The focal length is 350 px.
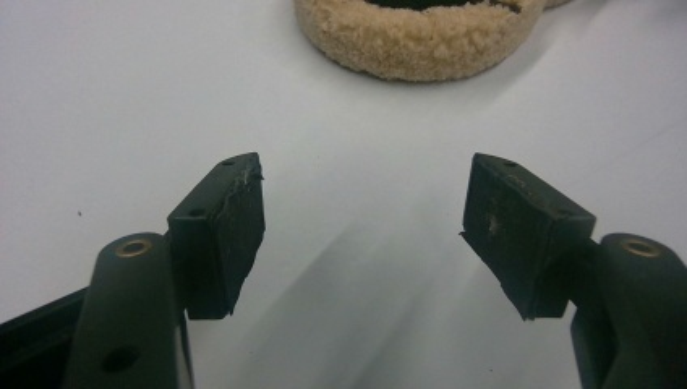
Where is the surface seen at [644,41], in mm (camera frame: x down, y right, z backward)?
(-81, 159, -185)

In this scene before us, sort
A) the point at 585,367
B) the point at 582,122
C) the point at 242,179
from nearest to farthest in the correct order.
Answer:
the point at 585,367 < the point at 242,179 < the point at 582,122

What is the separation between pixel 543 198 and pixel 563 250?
12 mm

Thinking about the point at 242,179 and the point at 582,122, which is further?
the point at 582,122

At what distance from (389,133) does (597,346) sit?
4.34 inches

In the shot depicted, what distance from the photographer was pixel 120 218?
5.29 inches

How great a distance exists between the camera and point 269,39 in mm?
193

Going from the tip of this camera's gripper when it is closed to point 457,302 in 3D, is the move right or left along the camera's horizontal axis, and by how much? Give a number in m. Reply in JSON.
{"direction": "right", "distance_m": 0.033}

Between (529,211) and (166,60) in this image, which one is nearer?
(529,211)

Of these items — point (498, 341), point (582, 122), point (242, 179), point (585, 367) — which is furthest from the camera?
point (582, 122)

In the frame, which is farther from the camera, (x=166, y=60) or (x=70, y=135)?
(x=166, y=60)

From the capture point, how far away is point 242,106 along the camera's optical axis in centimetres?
16.6

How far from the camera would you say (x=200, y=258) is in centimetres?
7.3

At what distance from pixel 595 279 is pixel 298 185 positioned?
101 millimetres

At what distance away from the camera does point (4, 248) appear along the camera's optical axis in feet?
0.419

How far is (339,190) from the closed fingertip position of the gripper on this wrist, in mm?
33

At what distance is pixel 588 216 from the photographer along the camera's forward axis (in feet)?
0.228

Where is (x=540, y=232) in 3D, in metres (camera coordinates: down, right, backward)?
(0.008, 0.041, -0.073)

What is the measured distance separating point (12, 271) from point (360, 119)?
0.471 ft

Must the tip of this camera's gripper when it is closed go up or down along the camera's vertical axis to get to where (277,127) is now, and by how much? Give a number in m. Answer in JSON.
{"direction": "up", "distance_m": 0.026}

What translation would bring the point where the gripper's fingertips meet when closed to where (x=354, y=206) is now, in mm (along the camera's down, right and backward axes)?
(9, -1, -28)

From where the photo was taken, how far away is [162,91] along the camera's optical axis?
0.565 ft

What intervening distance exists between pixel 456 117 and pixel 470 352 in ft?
0.324

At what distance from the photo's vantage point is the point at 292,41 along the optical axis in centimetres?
19.1

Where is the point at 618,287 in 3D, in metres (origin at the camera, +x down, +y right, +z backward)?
(0.016, 0.048, -0.061)

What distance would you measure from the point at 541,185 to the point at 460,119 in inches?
3.29

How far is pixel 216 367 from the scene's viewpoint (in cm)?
10.6
